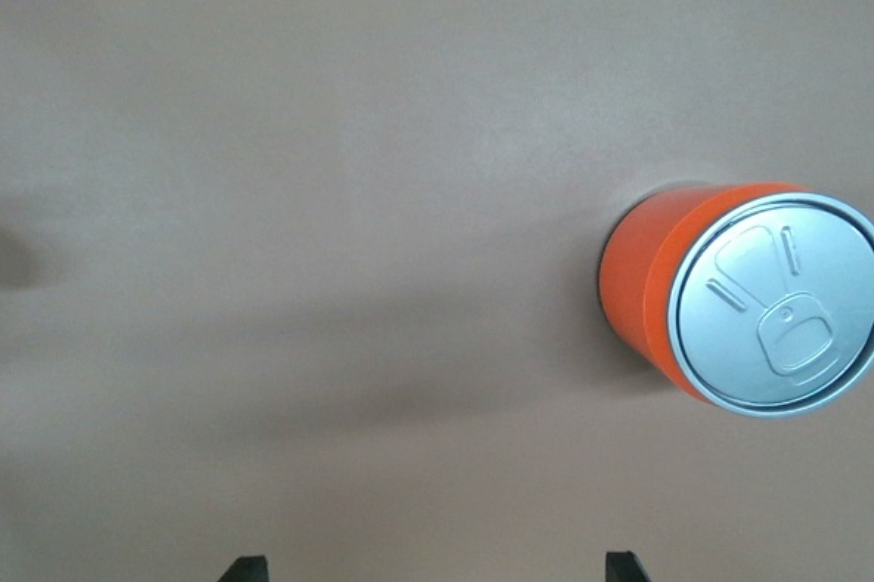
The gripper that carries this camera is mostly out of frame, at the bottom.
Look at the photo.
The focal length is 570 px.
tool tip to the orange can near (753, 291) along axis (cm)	25.5
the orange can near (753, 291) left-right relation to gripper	right
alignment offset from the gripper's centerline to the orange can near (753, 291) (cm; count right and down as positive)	[21.3, -7.5]
